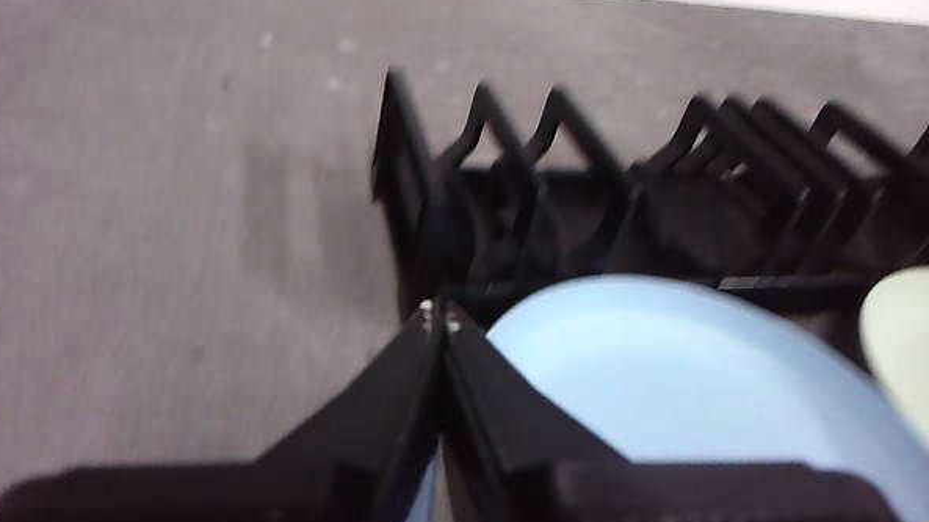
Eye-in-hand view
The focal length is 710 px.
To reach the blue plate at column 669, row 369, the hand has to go right.
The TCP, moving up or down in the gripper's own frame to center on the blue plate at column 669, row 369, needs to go 5.2 inches down.
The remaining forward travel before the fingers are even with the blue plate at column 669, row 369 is 6.9 inches.
